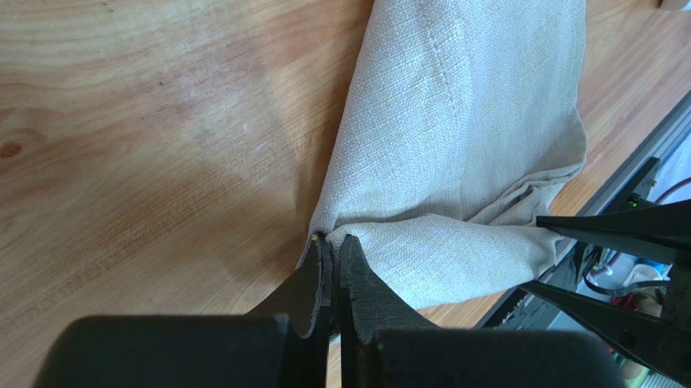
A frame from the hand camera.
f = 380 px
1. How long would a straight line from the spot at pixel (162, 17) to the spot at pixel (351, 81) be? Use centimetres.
Roughly 6.5 centimetres.
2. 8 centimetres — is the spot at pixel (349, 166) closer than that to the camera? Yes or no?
no
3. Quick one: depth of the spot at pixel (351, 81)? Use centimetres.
It's roughly 13.7 centimetres from the lens.
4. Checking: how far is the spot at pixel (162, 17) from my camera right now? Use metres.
I'd estimate 0.093 metres.
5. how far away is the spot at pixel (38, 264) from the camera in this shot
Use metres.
Roughly 0.094 metres.
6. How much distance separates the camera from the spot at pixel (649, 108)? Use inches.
I'd estimate 16.3 inches.
